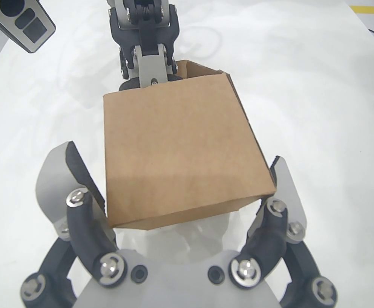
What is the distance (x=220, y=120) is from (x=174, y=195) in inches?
1.95

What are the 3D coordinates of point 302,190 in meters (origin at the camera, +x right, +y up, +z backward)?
(0.105, -0.033, -0.166)

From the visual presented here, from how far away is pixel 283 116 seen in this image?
199 millimetres

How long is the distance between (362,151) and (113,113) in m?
0.239

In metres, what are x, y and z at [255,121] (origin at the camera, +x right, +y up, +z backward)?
(0.075, 0.036, -0.196)

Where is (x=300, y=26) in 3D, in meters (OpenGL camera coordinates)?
(0.175, 0.196, -0.264)

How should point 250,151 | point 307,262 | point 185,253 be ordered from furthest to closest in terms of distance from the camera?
point 185,253 → point 250,151 → point 307,262

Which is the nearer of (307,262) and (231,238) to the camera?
(307,262)

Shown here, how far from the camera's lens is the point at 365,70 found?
0.228 meters

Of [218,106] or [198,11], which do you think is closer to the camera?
[218,106]

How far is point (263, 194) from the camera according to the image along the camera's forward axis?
3.50 inches

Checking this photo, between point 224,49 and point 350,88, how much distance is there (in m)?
0.165

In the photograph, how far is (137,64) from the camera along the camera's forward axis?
5.02 inches

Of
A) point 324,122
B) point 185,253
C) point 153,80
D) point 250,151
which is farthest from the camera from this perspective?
point 324,122

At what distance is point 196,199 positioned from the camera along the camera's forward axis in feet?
0.284

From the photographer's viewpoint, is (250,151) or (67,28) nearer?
(250,151)

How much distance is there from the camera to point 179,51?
0.241 m

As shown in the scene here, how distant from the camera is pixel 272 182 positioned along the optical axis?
0.306 feet

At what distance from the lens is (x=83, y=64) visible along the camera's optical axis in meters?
0.235

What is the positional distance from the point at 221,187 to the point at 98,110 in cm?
18.0

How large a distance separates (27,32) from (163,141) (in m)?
0.139

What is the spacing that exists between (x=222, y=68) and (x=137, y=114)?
0.541 ft

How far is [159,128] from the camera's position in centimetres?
10.3
